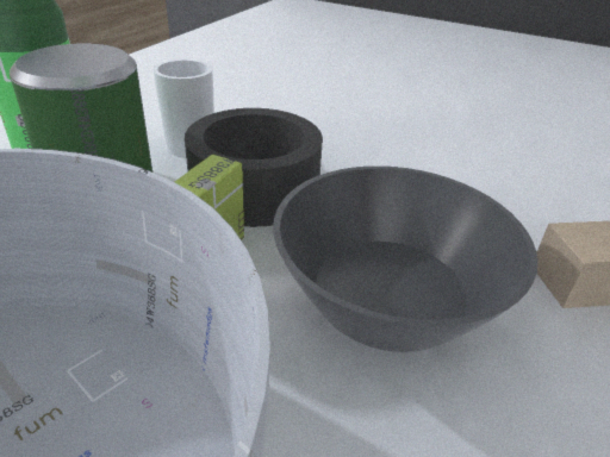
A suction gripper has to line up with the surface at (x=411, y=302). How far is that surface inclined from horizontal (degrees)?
0

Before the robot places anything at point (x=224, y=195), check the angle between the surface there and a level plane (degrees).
90

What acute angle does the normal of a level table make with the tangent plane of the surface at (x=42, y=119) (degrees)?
0

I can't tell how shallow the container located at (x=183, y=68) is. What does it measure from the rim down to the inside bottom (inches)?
2.5

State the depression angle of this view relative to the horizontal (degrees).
36

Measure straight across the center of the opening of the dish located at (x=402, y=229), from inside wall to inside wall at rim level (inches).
5.5

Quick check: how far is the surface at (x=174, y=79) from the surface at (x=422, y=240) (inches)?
9.1

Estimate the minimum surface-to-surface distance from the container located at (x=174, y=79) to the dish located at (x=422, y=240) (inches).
5.8

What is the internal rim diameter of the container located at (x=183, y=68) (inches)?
1.6

